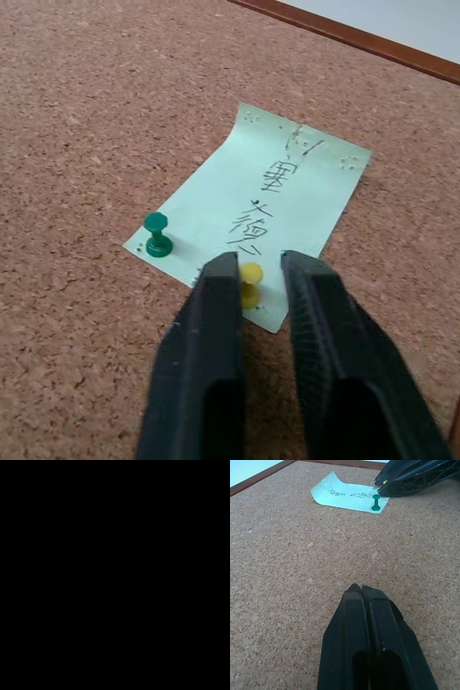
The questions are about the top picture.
Along the camera's viewing axis, the yellow pushpin at <249, 282> is 0.094 m out.
Along the camera's viewing axis, the green pushpin at <158, 236> is 0.106 m out.
The camera sees point <82, 444> at a depth of 0.078 m.
When point <219, 201> and point <14, 24> are compared by distance to the camera, the closer is point <219, 201>.
The camera is separated from point <366, 182> by 0.136 m.
In the comparison between point <242, 74> and point <53, 436>, the closer to the camera is point <53, 436>.
